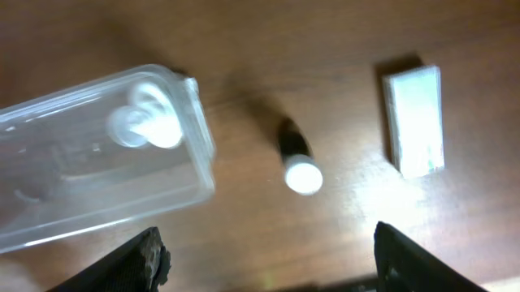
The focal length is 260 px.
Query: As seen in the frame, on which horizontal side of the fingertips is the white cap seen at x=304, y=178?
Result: right
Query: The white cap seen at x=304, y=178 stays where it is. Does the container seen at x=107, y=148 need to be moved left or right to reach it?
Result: right
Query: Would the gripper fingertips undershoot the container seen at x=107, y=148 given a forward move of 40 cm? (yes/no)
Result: no
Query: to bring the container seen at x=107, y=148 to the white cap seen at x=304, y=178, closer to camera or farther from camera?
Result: closer
